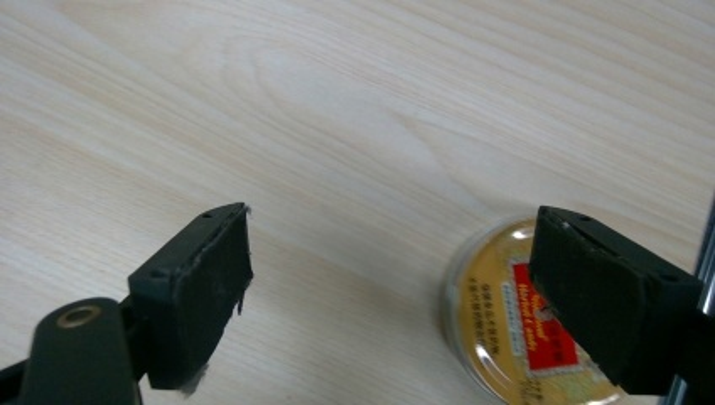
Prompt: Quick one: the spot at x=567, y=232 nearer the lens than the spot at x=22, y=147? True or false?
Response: True.

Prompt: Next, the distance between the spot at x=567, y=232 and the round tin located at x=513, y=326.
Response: 58 mm.

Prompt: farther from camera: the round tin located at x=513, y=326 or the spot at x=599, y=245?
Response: The round tin located at x=513, y=326.

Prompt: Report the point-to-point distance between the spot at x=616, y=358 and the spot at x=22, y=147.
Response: 210 mm.

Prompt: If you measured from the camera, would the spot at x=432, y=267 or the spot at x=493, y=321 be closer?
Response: The spot at x=493, y=321.

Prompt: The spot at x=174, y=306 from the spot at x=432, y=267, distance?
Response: 109 mm.

